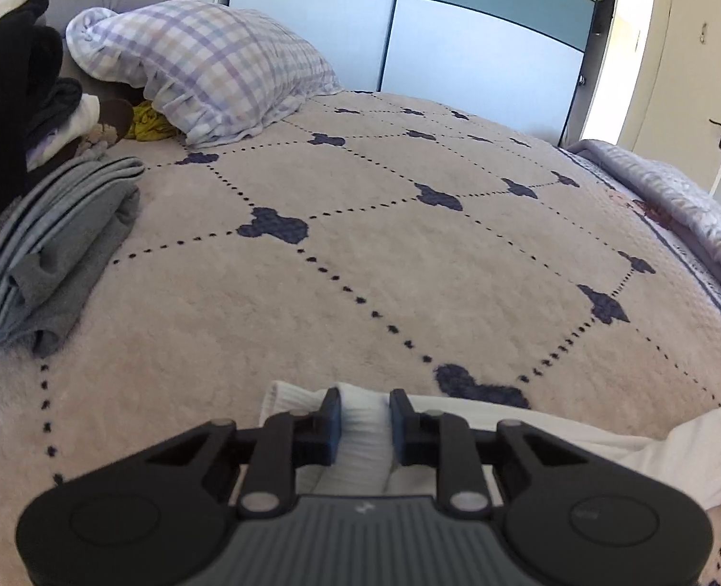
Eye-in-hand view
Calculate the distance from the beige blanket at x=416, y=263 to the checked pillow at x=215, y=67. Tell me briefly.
It comes to 0.452 m.

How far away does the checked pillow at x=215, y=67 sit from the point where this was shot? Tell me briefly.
The depth is 0.440 m.

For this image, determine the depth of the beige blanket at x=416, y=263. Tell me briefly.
Looks like 0.285 m.

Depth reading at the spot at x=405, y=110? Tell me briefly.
0.858 m from the camera.

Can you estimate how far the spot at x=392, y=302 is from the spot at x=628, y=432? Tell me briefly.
About 0.189 m.

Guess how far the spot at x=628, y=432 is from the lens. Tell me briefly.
Around 0.172 m.

